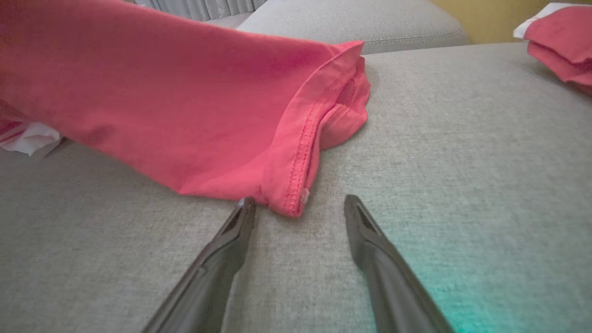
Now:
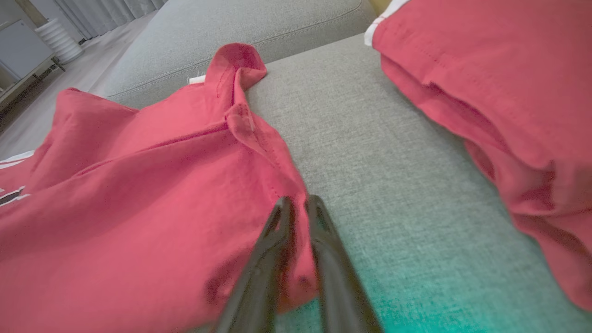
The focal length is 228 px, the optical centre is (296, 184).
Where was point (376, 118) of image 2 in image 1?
[529, 84]
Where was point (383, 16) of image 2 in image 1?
[536, 17]
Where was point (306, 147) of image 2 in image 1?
[475, 91]
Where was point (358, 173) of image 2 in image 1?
[528, 108]
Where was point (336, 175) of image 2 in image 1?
[510, 107]
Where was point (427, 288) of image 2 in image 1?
out of view
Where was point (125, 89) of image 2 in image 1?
hidden
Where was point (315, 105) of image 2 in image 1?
[469, 71]
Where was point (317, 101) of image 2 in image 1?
[470, 69]
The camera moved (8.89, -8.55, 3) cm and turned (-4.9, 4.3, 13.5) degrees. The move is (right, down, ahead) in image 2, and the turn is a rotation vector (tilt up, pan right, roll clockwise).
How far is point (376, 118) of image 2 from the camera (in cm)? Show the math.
In image 1: (529, 84)
Lens distortion: too large to triangulate
Depth by eye ≈ 13.0 cm
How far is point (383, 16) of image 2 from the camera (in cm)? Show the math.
In image 1: (536, 17)
Lens distortion: too large to triangulate
Depth by eye ≈ 13.6 cm
